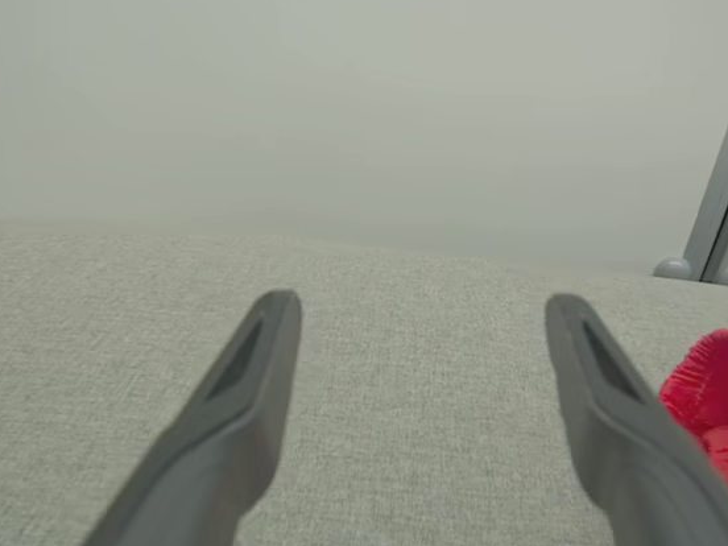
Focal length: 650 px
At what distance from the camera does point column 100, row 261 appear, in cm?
39.6 cm or so.
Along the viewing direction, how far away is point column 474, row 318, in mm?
The camera is 345 mm from point column 474, row 318.
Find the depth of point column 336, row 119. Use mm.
Close to 678 mm.
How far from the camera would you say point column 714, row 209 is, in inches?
Looks like 25.8 in.
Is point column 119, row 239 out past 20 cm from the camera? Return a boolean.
true
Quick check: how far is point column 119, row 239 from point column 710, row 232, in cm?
It comes to 58.7 cm.
